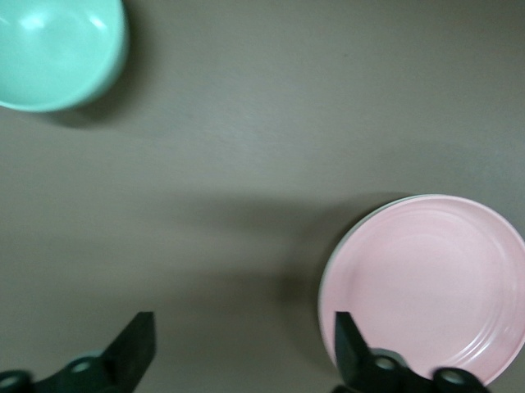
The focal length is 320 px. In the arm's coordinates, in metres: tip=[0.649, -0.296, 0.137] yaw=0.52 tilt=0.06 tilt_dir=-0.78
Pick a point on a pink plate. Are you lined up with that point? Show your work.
Pink plate: at (426, 286)
Going straight down, the gripper lands at: (251, 243)
Gap right in the image ≈ 0.167 m
Gap up in the image ≈ -0.046 m
Image right, in the arm's axes = (cos(yaw), sin(yaw)) = (cos(0.52), sin(0.52)) = (0.868, 0.497)
Image up, in the arm's axes = (-sin(yaw), cos(yaw)) = (-0.497, 0.868)
Move = gap right * image right + gap up * image up = 0.167 * (0.868, 0.497) + (-0.046) * (-0.497, 0.868) = (0.168, 0.043) m
Goal = tip + move = (0.649, -0.296) + (0.168, 0.043) = (0.817, -0.253) m
Distance to move = sqrt(0.168^2 + 0.043^2) = 0.173 m
Lined up (within 0.02 m)? 0.173 >= 0.02, so no
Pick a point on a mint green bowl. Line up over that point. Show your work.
Mint green bowl: at (53, 49)
Going straight down, the gripper lands at: (251, 243)
Gap right in the image ≈ -0.162 m
Gap up in the image ≈ 0.177 m
Image right, in the arm's axes = (cos(yaw), sin(yaw)) = (cos(0.52), sin(0.52)) = (0.868, 0.497)
Image up, in the arm's axes = (-sin(yaw), cos(yaw)) = (-0.497, 0.868)
Move = gap right * image right + gap up * image up = -0.162 * (0.868, 0.497) + 0.177 * (-0.497, 0.868) = (-0.229, 0.073) m
Goal = tip + move = (0.649, -0.296) + (-0.229, 0.073) = (0.420, -0.223) m
Distance to move = sqrt((-0.229)^2 + 0.073^2) = 0.240 m
Lined up before the move (within 0.02 m)? 0.240 >= 0.02, so no
